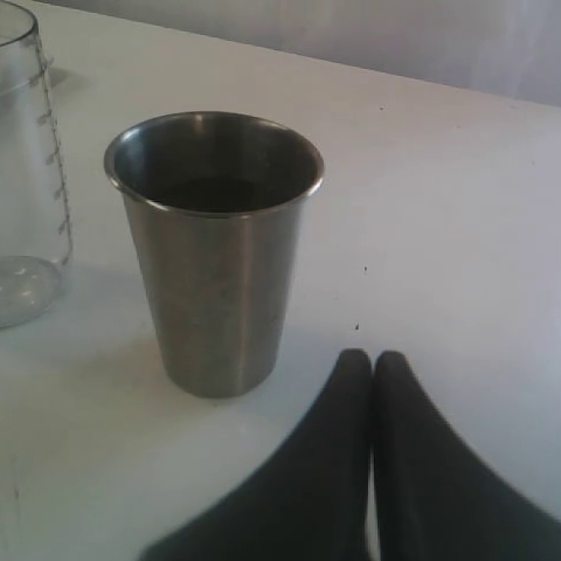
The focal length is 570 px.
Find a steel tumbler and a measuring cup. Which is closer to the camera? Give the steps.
Steel tumbler: pixel (217, 246), depth ≈ 22.2 cm
Measuring cup: pixel (23, 175), depth ≈ 27.9 cm
Compare the depths: 22.2 < 27.9
Closer to the camera: steel tumbler
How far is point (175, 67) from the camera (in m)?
0.641
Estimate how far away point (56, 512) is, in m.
0.238
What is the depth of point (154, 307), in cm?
26.6
